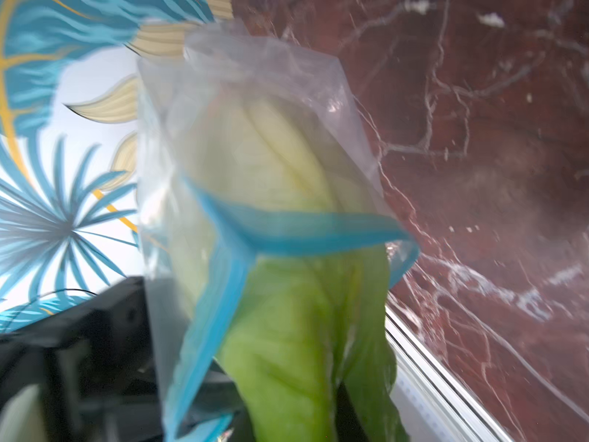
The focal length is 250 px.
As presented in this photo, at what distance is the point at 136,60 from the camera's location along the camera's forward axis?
0.49 m

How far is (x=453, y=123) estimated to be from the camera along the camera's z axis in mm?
183

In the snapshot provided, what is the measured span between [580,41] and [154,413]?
0.22m

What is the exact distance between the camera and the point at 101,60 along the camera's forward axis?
18.48 inches

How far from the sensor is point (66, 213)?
56.7 centimetres

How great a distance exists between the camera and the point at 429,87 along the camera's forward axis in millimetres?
189

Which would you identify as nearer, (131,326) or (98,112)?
(131,326)

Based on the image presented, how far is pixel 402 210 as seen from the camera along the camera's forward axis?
0.26 meters

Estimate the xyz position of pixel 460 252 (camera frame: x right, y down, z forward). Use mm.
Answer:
(145, 26, 217)

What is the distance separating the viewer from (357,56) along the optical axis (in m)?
0.24

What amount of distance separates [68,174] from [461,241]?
712 mm

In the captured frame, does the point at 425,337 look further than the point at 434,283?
Yes

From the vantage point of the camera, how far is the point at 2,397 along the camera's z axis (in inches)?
4.36

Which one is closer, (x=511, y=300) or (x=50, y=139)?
(x=511, y=300)

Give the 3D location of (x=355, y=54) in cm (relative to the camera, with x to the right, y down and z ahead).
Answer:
(6.0, -15.2, 24.2)

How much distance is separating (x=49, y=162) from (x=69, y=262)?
0.802ft

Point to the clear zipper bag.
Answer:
(255, 95)

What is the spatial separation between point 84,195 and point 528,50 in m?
0.75
